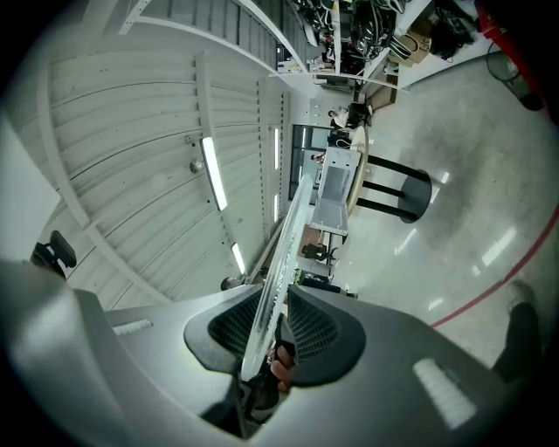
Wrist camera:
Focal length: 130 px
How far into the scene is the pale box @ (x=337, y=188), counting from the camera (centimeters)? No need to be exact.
112 cm
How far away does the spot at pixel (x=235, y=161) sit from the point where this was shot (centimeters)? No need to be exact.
302 cm
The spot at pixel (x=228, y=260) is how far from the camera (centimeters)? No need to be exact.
387 cm
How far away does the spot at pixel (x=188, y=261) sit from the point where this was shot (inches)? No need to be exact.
95 in
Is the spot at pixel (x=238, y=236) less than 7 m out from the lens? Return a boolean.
true
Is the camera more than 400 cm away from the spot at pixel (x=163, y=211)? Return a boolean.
false
